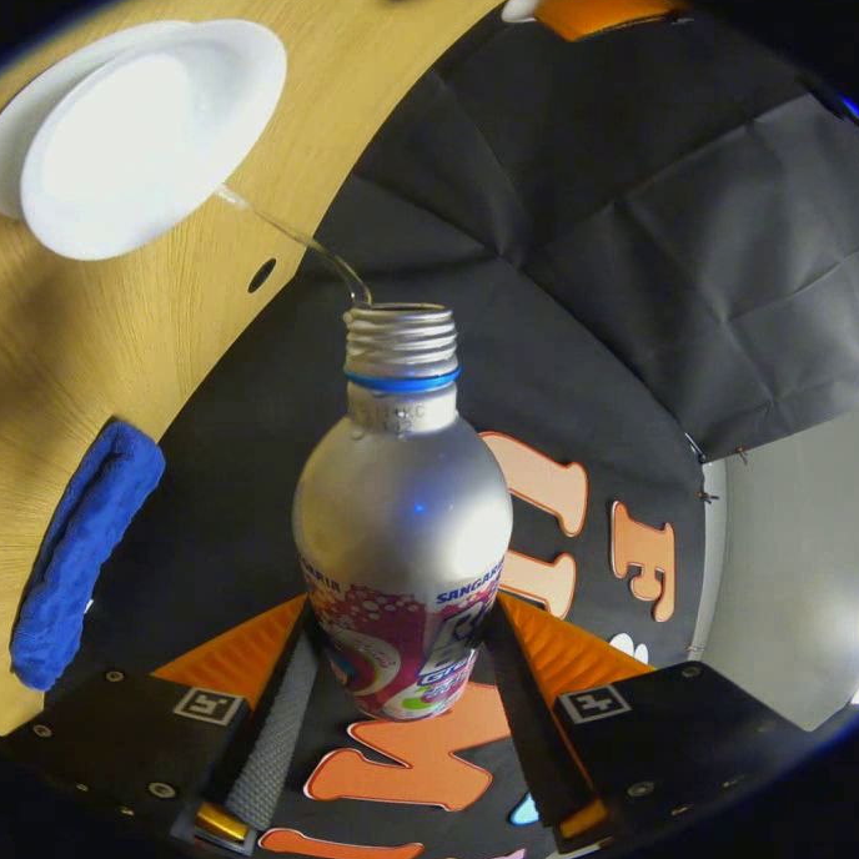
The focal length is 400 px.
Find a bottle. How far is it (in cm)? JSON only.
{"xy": [402, 497], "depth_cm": 8.7}
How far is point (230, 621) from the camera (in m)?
0.427
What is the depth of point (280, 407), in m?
0.600
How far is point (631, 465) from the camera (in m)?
0.905
